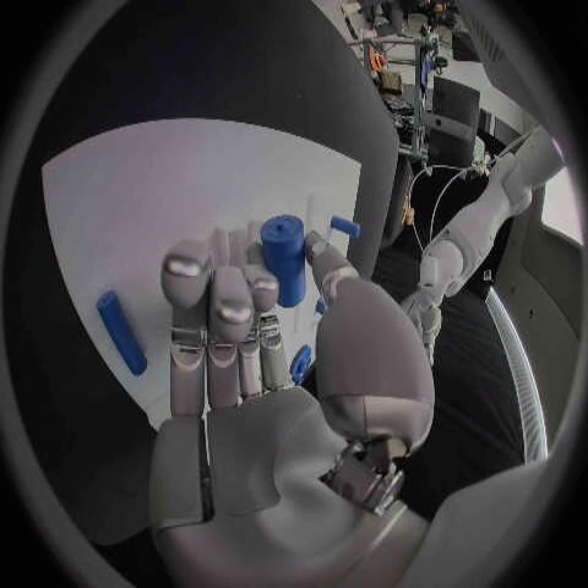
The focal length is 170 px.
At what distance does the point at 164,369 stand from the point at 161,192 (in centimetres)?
11.4

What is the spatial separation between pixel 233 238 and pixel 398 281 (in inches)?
84.99

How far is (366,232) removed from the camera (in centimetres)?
41.5

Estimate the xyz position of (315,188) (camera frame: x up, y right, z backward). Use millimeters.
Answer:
(101, 31, -181)

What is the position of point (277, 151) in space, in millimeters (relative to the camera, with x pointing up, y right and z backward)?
(103, -11, -127)

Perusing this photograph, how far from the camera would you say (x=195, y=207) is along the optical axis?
0.319ft

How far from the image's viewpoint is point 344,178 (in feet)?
0.734

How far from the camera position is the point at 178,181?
0.082 metres

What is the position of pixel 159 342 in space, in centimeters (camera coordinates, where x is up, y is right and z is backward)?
(-3.2, -10.4, -10.6)

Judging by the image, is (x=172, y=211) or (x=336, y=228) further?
(x=336, y=228)

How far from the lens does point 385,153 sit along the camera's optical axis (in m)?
0.346

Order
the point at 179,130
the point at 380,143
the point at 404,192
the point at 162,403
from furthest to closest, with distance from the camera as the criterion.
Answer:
1. the point at 404,192
2. the point at 380,143
3. the point at 162,403
4. the point at 179,130

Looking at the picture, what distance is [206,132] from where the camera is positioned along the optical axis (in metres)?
0.082

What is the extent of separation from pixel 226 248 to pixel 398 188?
1.424 m

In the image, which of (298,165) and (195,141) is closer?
(195,141)

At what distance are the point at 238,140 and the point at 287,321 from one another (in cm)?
19.0

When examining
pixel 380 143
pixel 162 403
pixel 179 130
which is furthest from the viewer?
pixel 380 143

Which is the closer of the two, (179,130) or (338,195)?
(179,130)

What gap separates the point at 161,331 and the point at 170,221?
0.068 m

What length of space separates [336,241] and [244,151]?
197 mm

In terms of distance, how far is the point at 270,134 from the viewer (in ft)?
0.380

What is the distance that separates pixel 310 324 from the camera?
30.0 cm

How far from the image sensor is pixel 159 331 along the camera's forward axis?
104 millimetres
